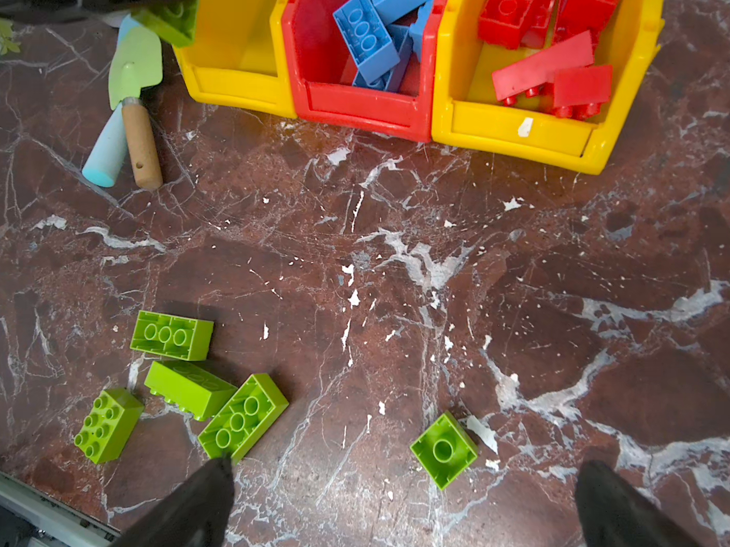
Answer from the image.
Which way in the image should the small green lego at (x=445, y=448) be dragged so it ends up nearer the small green brick at (x=189, y=386), left or right?
a) right
b) left

b) left

Suppose the camera were aimed squarely at the small green lego at (x=445, y=448). Which way, right or left, should it pan to center the small green brick at (x=189, y=386)?
a) right
b) left

b) left

Is the pixel column number of the long lime green brick at (x=248, y=414) lower than that of the image's centre column?
a) no
b) yes

b) yes

